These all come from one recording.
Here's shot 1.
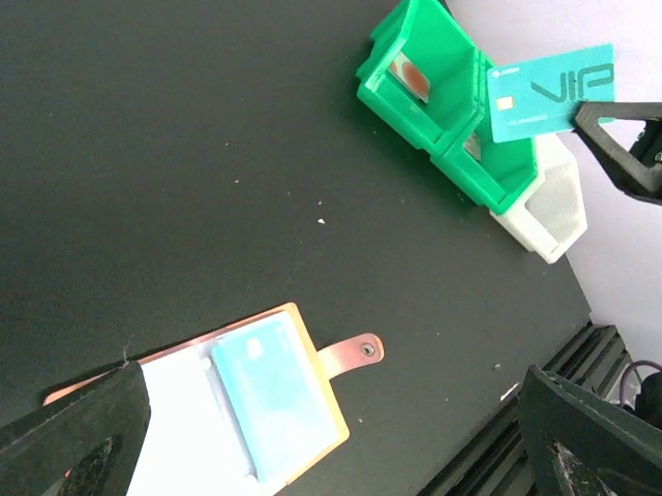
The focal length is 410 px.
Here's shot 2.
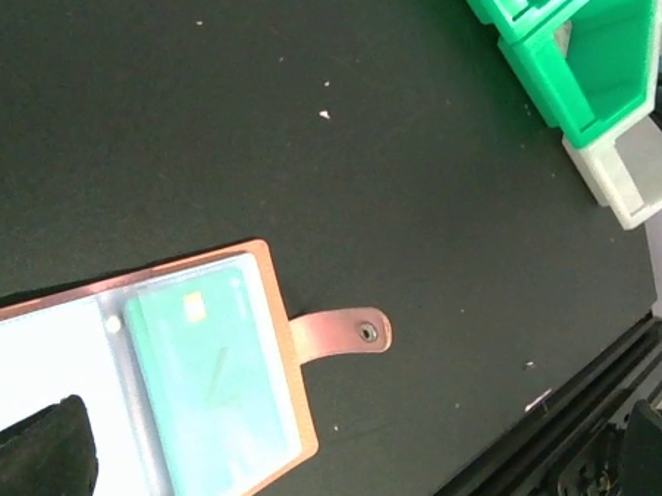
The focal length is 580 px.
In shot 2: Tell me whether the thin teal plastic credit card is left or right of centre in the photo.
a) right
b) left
b) left
